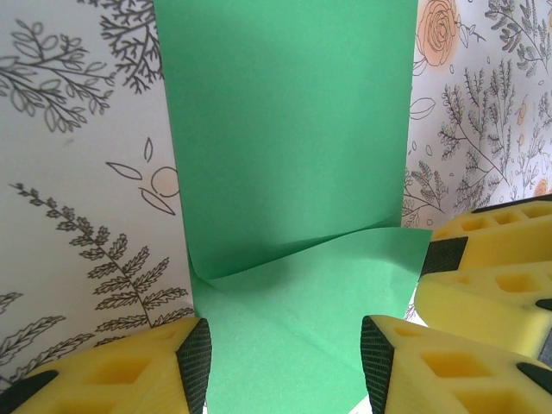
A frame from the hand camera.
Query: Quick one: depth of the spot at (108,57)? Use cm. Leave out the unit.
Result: 6.6
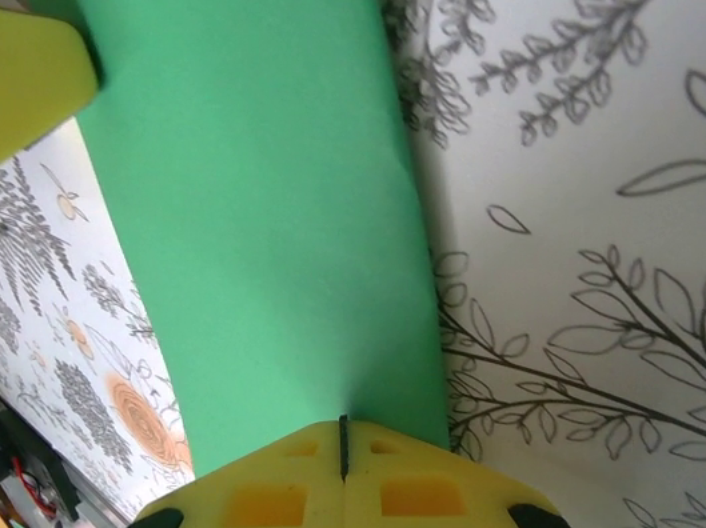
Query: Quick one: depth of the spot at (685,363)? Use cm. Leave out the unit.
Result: 6.0
